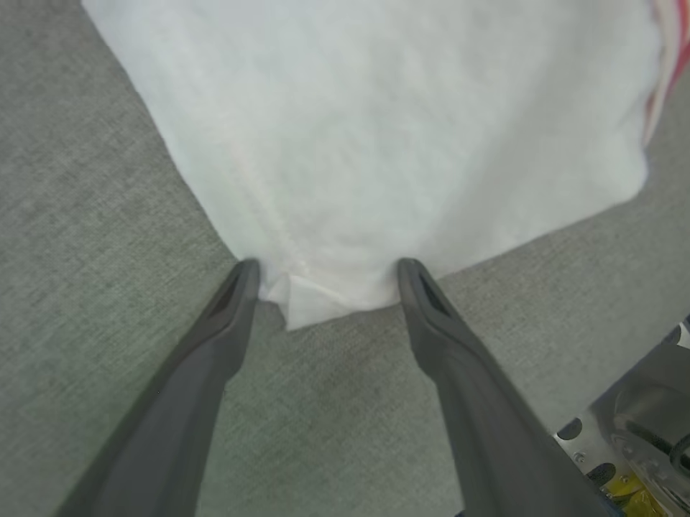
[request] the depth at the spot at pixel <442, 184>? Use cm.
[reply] approximately 10 cm
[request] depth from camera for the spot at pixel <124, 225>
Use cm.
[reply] approximately 8 cm
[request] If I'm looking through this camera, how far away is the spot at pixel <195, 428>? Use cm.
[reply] approximately 6 cm
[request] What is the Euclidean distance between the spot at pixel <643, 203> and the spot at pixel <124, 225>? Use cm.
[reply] approximately 16 cm
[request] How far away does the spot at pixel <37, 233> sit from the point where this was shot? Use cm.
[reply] approximately 8 cm
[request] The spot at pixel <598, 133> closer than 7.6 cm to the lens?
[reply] no
